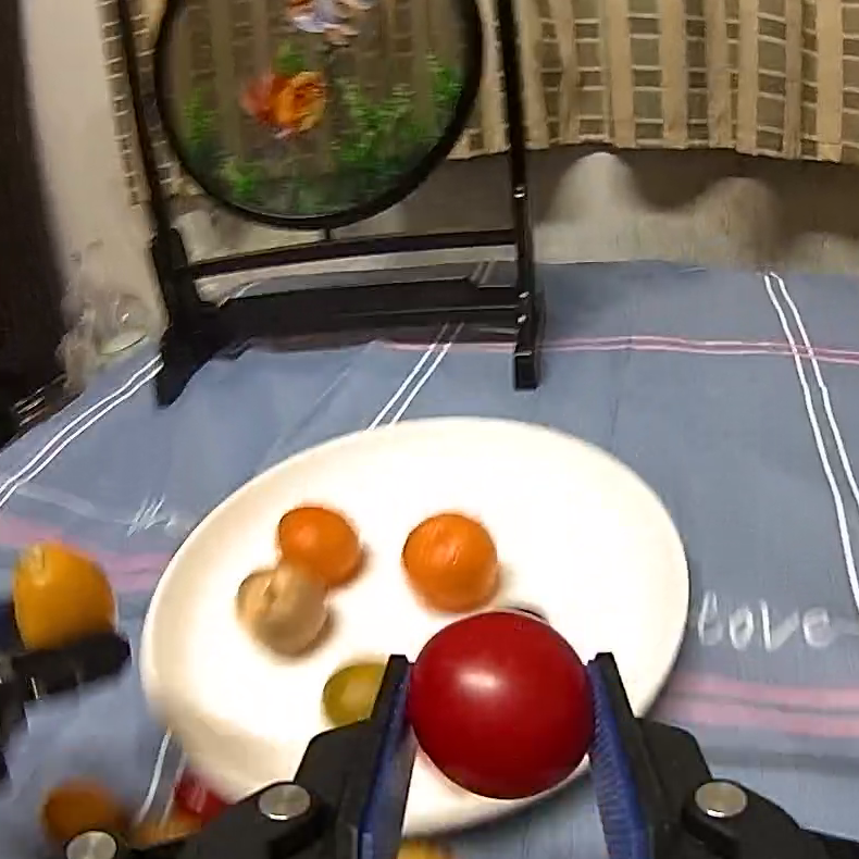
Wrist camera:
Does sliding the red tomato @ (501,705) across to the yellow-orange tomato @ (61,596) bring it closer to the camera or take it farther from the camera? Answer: farther
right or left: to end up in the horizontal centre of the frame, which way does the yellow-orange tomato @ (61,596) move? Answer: right
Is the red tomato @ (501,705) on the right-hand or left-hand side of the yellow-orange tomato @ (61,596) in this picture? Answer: right
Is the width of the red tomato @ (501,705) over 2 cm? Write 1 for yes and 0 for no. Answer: 1
